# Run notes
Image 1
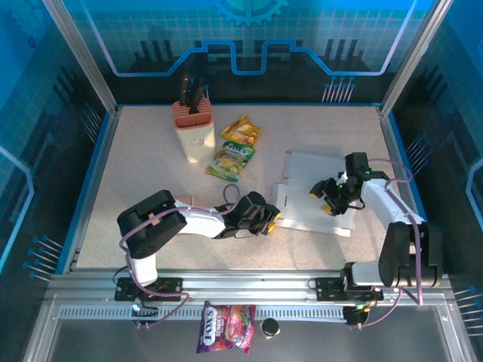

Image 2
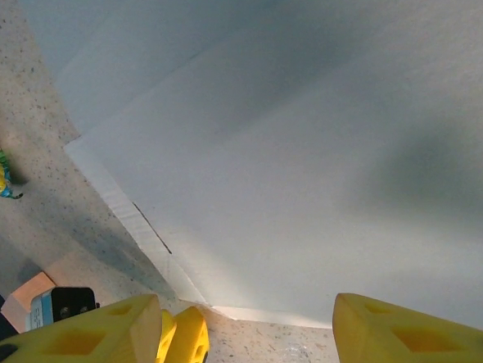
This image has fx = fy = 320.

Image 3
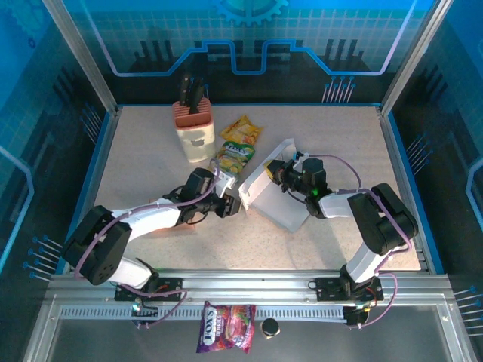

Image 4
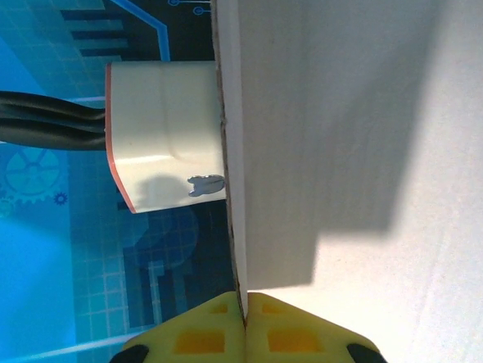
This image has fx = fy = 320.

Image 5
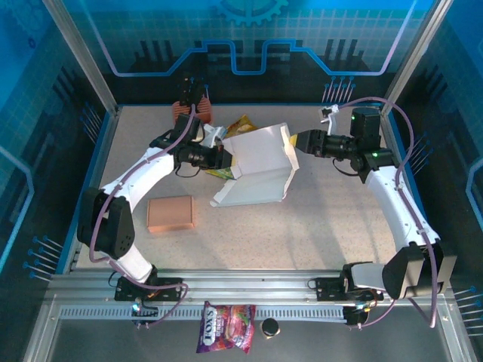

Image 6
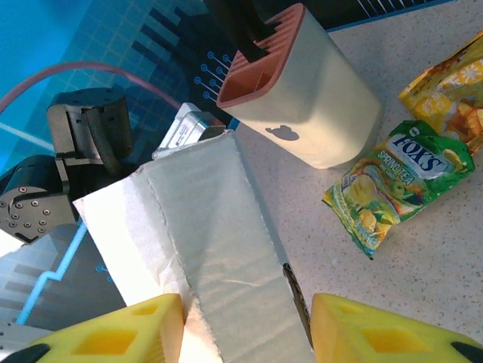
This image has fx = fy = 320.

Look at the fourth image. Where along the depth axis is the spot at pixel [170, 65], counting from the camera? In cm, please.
31.9 centimetres.

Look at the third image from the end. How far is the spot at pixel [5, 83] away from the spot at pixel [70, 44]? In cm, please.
18.6 centimetres.

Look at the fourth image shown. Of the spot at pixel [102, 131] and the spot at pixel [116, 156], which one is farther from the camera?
The spot at pixel [102, 131].

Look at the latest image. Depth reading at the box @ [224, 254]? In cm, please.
9.2 centimetres.

